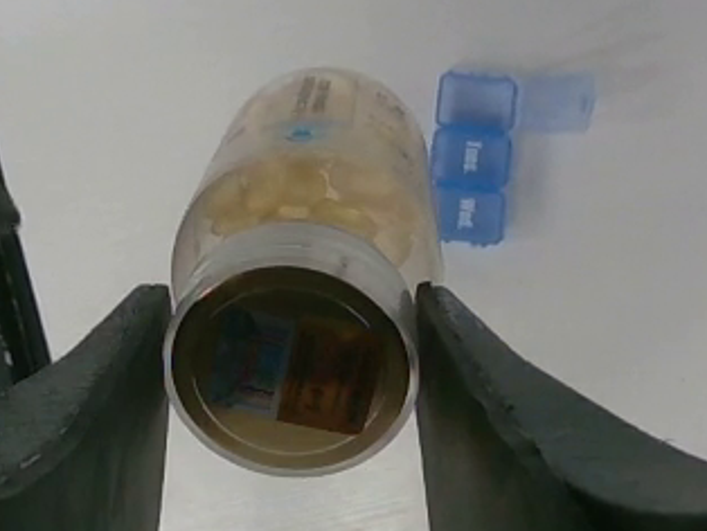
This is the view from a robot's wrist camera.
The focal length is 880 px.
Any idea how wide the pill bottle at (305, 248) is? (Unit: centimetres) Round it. 4 centimetres
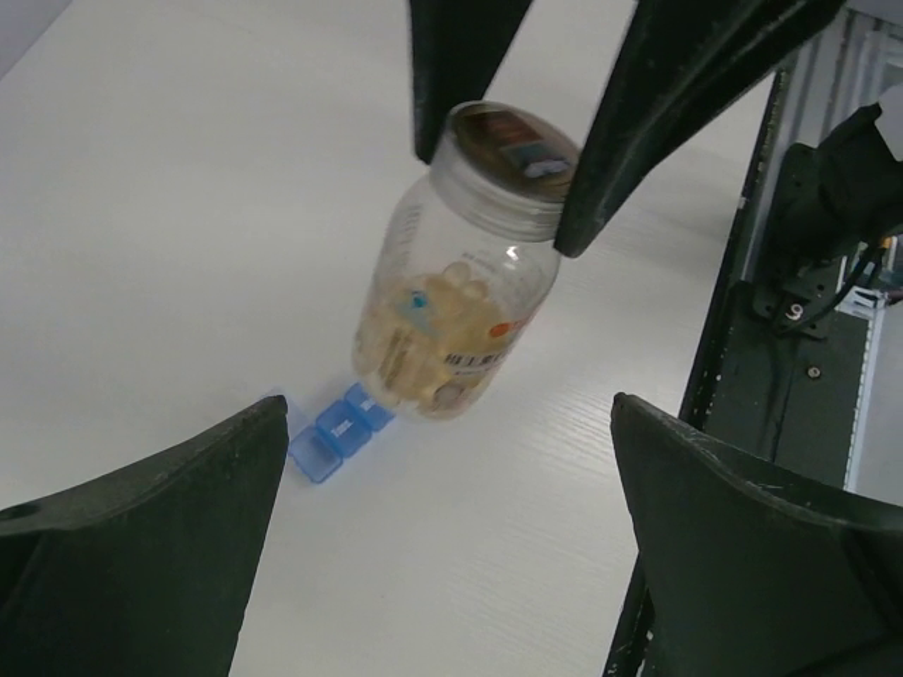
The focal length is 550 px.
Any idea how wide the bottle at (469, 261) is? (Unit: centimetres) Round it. 5 centimetres
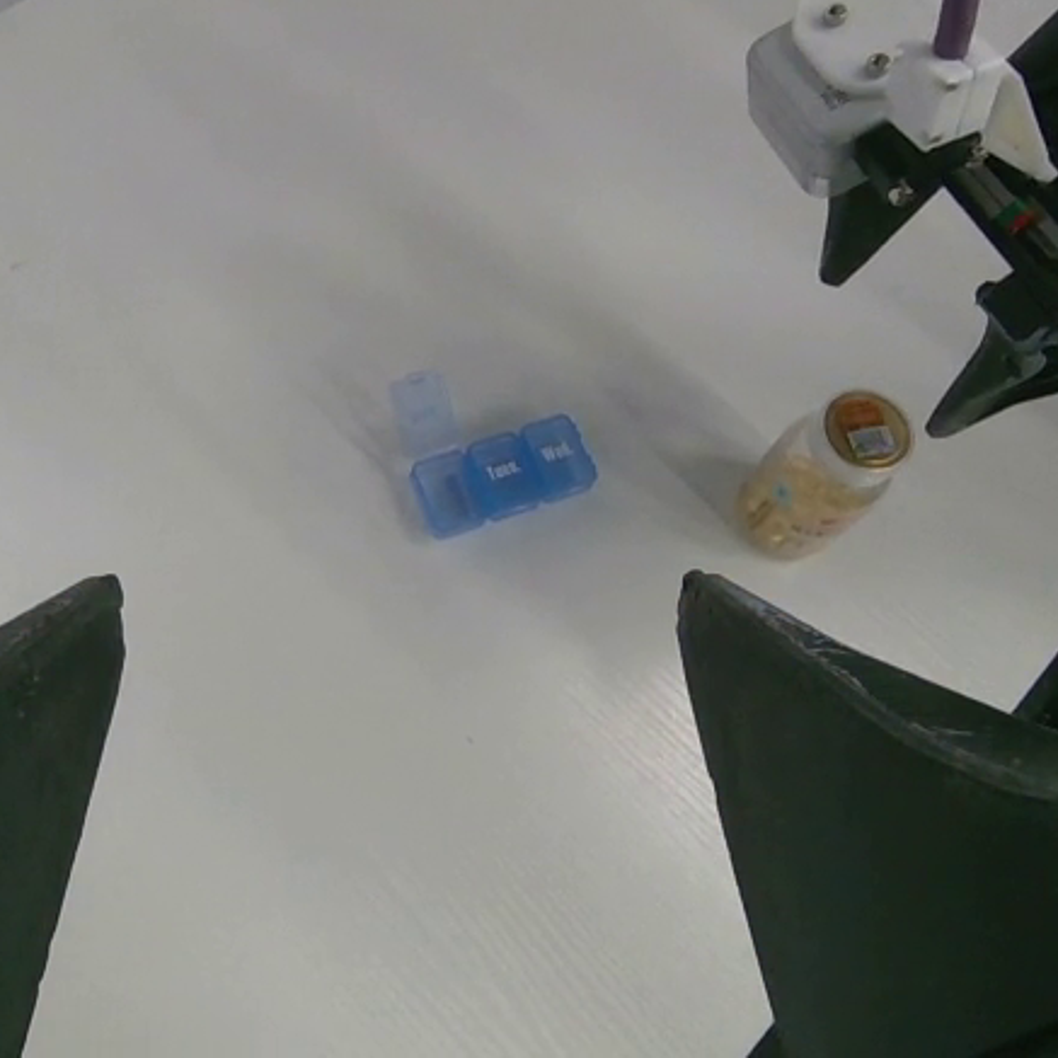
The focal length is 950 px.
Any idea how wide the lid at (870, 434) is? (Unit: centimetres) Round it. 4 centimetres
